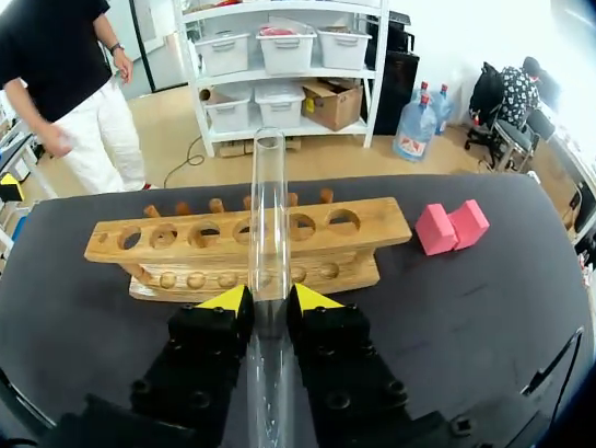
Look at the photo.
Prompt: What's the depth of the tube at (267, 194) in this frame? In cm, please.
Response: 11.5

Prompt: depth of pixel (443, 242)
In cm, please.
Response: 20.9

Prompt: Which of the rack at (362, 228) or pixel (470, 183) is the shorter distance from the camera?
Response: rack at (362, 228)

Prompt: nearer the camera? pixel (306, 320) or pixel (187, 124)
Response: pixel (306, 320)

Prompt: How far away does pixel (408, 96) sit from the point where this was shot? In cm, please.
Response: 140.9

